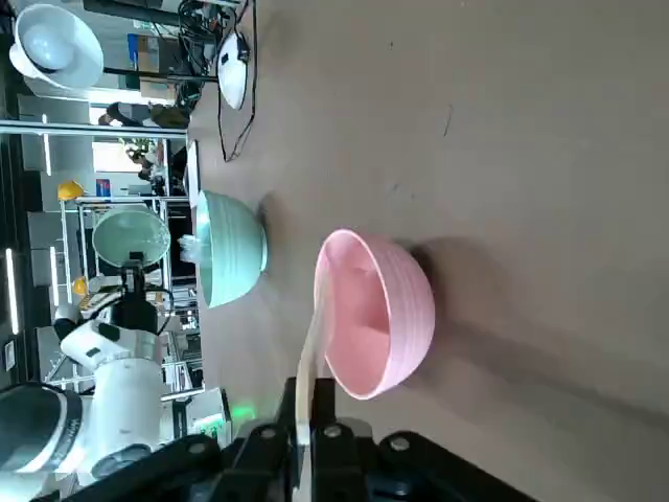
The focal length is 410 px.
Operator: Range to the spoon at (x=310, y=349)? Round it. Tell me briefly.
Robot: Looks like 6 in.
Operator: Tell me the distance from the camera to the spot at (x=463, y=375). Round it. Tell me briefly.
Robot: Depth: 10 in.
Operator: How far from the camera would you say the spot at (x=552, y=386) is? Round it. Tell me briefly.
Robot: 8 in, roughly.
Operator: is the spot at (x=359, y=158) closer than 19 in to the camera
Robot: yep
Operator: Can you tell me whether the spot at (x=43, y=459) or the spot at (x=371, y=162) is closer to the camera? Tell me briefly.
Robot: Should be the spot at (x=371, y=162).
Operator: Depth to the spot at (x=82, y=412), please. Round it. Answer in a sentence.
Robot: It's roughly 19 in from the lens.
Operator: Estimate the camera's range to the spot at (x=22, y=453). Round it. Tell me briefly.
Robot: Estimated at 18 in.
